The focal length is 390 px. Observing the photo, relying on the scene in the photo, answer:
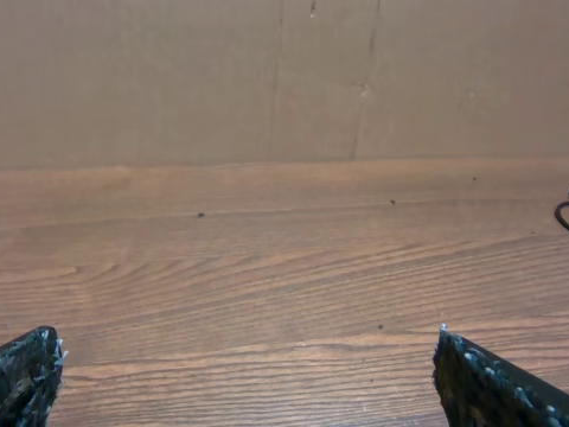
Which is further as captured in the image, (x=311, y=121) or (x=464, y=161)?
(x=464, y=161)

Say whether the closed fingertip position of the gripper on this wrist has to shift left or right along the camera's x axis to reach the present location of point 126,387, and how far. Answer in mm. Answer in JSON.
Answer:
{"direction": "left", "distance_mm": 104}

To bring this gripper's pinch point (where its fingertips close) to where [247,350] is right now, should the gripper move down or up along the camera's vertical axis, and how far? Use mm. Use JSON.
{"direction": "down", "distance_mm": 74}

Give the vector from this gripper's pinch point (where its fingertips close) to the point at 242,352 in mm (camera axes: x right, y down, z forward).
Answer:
(-25, 76, 206)

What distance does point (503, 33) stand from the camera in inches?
25.05

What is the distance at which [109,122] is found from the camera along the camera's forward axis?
21.76 inches

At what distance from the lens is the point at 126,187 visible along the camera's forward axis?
0.520m

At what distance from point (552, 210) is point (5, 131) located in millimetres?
784

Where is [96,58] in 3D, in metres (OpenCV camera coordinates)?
(-0.260, -0.214, 0.510)

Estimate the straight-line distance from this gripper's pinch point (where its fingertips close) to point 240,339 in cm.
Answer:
22.9

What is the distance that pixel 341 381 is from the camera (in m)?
0.289

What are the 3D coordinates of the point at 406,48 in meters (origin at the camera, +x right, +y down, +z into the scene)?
(0.187, -0.256, 0.610)

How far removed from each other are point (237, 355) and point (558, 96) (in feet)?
2.428

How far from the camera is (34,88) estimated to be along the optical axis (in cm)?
50.7

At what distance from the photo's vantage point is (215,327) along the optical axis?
320 mm

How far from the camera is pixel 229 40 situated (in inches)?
21.36

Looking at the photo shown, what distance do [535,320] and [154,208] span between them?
1.383 feet

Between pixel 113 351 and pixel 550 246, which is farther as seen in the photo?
pixel 550 246

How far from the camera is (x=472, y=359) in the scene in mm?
83

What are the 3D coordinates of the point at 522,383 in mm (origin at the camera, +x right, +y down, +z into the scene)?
(42, 30, 71)

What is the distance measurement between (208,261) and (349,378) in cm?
18.1

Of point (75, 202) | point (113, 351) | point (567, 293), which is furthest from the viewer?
point (75, 202)

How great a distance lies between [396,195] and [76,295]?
0.431 meters

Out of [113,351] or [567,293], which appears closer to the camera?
[113,351]

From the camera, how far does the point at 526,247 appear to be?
1.548 ft

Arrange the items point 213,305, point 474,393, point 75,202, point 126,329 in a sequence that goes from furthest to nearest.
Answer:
point 75,202 > point 213,305 > point 126,329 > point 474,393

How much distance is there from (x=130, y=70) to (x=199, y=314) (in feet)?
1.244
